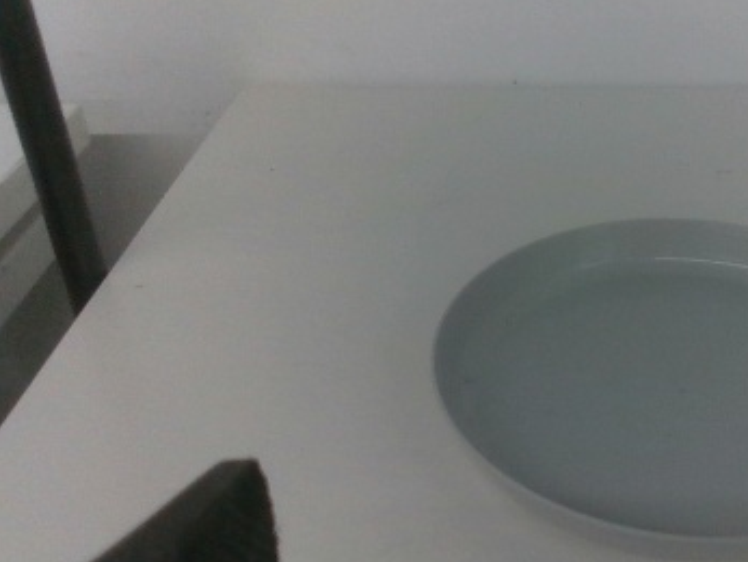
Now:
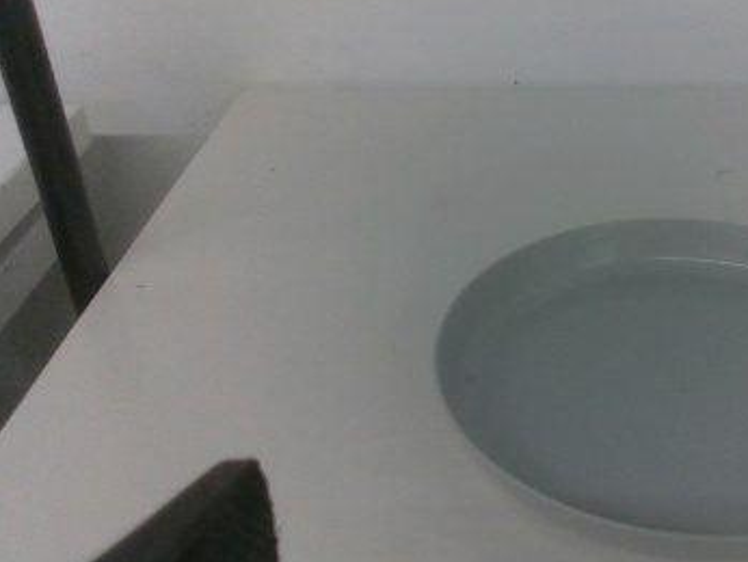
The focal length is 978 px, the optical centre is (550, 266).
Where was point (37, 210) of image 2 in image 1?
[35, 210]
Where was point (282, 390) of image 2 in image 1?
[280, 390]
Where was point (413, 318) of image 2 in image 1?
[412, 319]
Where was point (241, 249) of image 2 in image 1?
[239, 249]
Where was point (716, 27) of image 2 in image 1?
[716, 26]
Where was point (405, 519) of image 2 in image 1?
[403, 521]
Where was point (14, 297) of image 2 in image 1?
[11, 296]
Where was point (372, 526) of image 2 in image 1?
[371, 527]
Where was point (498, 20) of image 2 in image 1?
[497, 19]
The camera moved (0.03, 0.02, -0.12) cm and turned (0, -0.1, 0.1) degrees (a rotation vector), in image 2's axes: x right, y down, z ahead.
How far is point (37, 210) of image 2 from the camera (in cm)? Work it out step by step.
Same point in image 1: (35, 210)
Lens distortion: small
Without the rotation = (35, 210) rotated by (0, 0.1, -0.1) degrees = (37, 211)
Parallax in y = 211 - 210 = 1 px, too small to triangulate
Depth ≈ 56.1 cm
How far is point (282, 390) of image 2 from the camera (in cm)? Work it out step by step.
Same point in image 1: (280, 390)
Lens distortion: small
Without the rotation = (280, 390) rotated by (0, 0.1, -0.1) degrees = (282, 390)
Parallax in x = 282 - 282 = 0 px, too small to triangulate
Depth ≈ 37.8 cm
